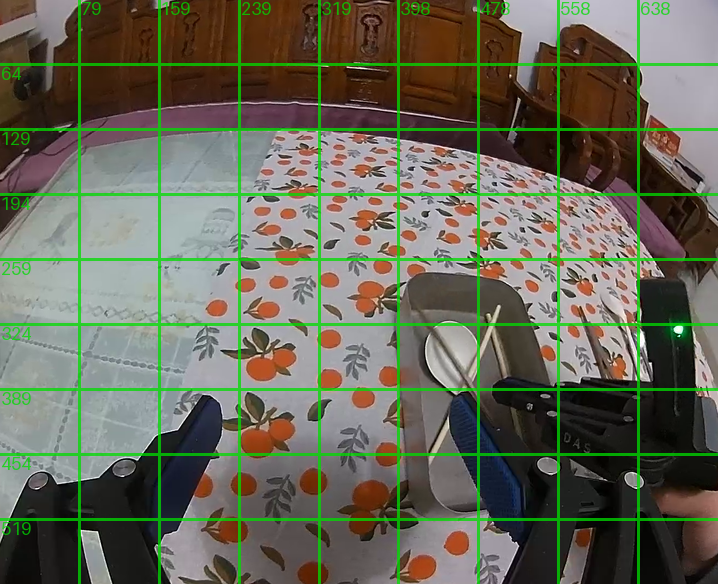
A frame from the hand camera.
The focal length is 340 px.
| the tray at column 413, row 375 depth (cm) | 25.1 |
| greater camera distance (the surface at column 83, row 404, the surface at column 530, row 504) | surface at column 83, row 404 |
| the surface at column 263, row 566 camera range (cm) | 17.1 |
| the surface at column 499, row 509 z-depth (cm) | 7.2 |
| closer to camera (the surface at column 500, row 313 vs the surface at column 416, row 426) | surface at column 416, row 426 |
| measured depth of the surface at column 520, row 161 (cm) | 96.9 |
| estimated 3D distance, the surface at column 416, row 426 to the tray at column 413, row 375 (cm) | 4.1 |
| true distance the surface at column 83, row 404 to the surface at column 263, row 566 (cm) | 22.2 |
